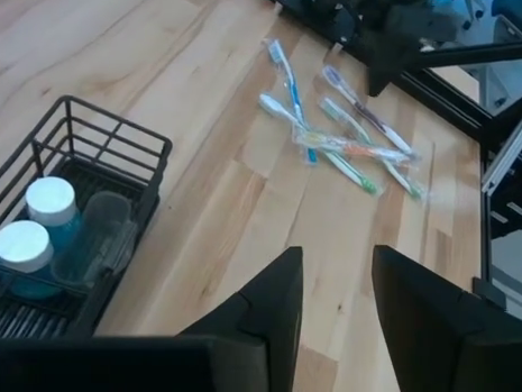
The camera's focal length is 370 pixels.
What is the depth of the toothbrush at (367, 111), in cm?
53.4
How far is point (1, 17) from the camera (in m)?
0.342
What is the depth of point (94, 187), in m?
0.310
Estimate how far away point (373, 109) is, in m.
0.545
